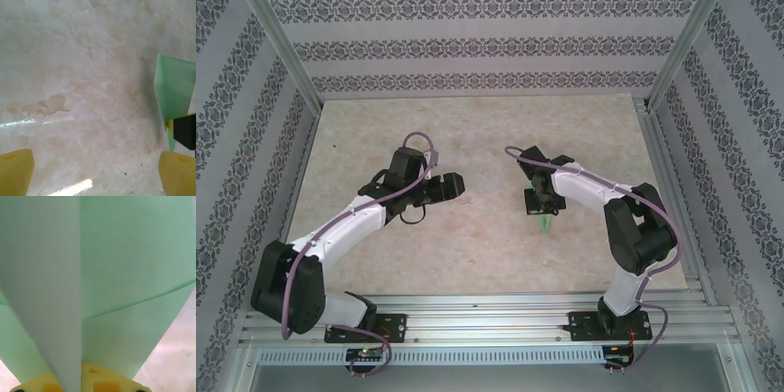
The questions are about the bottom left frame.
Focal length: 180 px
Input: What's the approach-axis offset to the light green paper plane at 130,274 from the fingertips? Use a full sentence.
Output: Projected onto the approach axis, the distance from the fingertips to the light green paper plane at 130,274 comes to 4 centimeters.
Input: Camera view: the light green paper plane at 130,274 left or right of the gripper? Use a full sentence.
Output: Horizontally, the light green paper plane at 130,274 is offset from the gripper to the right.
